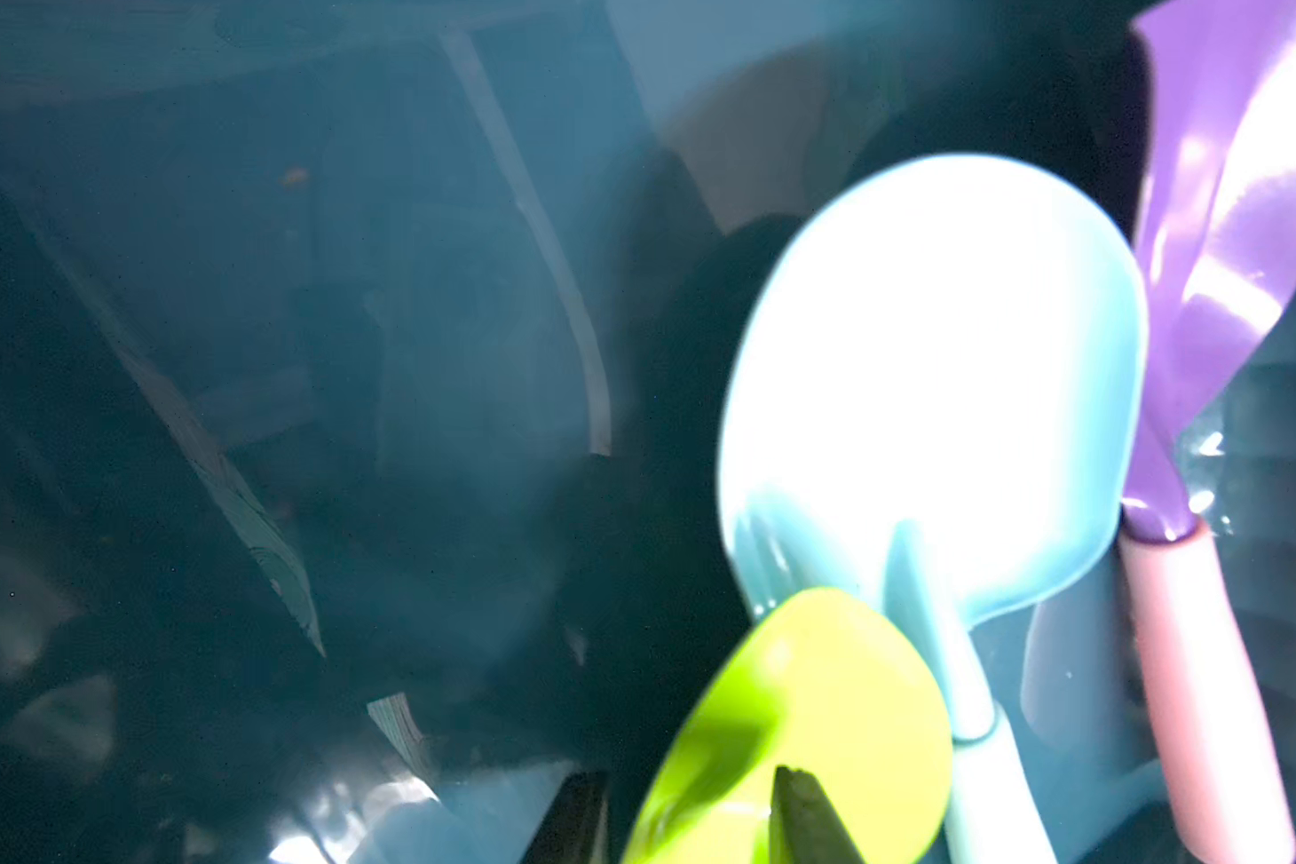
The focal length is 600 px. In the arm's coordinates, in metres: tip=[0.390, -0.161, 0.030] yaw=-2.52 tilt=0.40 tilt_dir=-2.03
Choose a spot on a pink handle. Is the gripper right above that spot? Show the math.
Pink handle: pixel (1197, 671)
Where the gripper would land: (660, 729)
Offset right in the image ≈ 0.130 m
Offset up in the image ≈ -0.011 m, after correcting for the viewing angle (in raw pixels, the point is above the landing spot)
Image right, in the arm's axes = (cos(yaw), sin(yaw)) = (cos(-2.52), sin(-2.52)) = (-0.813, -0.582)
Image up, in the arm's axes = (-sin(yaw), cos(yaw)) = (0.582, -0.813)
Move = offset right · image right + offset up · image up = 0.130 · (-0.813, -0.582) + (-0.011) · (0.582, -0.813) = (-0.112, -0.067) m
New position = tip + move = (0.390, -0.161) + (-0.112, -0.067) = (0.278, -0.228) m
Distance to move = √((-0.112)² + (-0.067)²) = 0.131 m
Lined up (within 0.02 m)? 0.131 ≥ 0.02, so no
